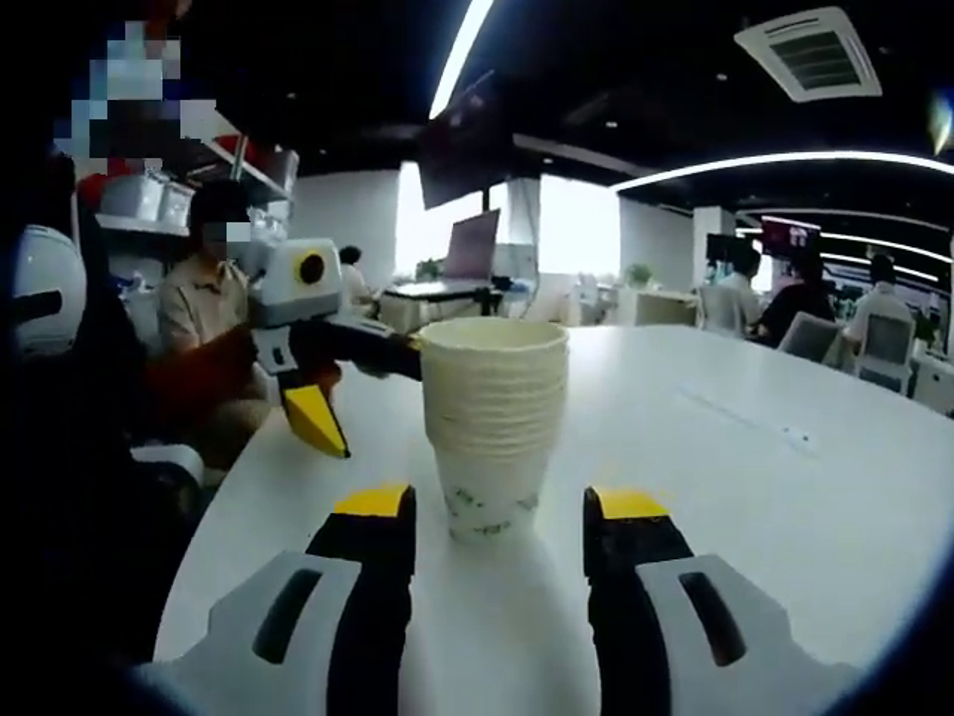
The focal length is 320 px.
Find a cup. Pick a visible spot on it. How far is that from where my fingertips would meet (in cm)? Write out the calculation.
Where the fingertips would meet: at (521, 476), depth ≈ 12.8 cm
Cup: at (492, 372), depth ≈ 12.5 cm
Forward = object depth - fingertip depth = 12.5 - 12.8 = -0.3 cm
Right of the fingertips ≈ -1.2 cm
Down from the fingertips ≈ -4.6 cm
Distance = √(forward² + right² + down²) = √((-0.3)² + (-1.2)² + (-4.6)²) = 4.8 cm
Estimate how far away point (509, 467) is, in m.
0.14
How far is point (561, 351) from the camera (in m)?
0.14
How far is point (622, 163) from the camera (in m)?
4.21
